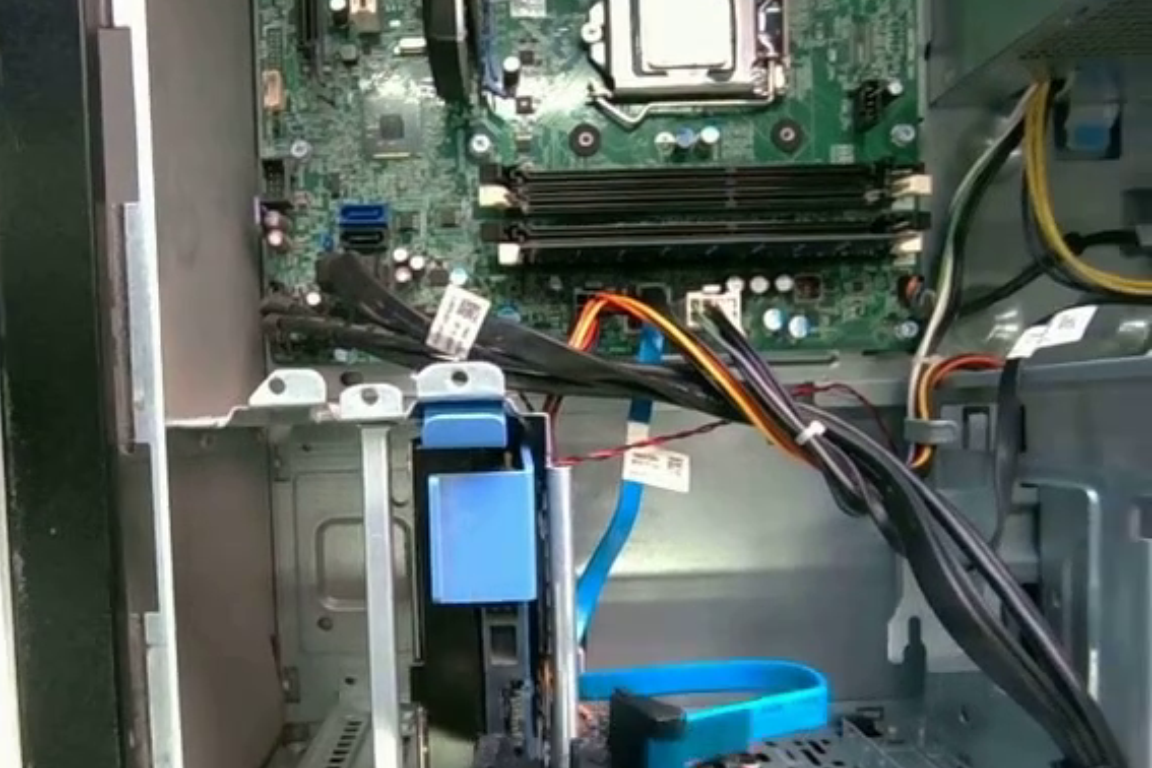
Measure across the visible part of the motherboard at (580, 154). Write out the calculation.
Real size ≈ 24.2 cm
Edge pixels: (261, 154), (919, 154)
Apparent size = 919 - 261 = 658 px
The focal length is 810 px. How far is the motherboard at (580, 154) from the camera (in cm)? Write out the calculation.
Depth = focal length · real size / apparent size = 810 · 24.2 / 658 = 29.8 cm
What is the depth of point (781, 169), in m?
0.291
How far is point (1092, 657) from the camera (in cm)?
21.8
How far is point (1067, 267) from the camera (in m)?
0.266
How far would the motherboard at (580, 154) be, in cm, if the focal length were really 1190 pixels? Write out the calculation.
Depth = focal length · real size / apparent size = 1190 · 24.2 / 658 = 43.8 cm
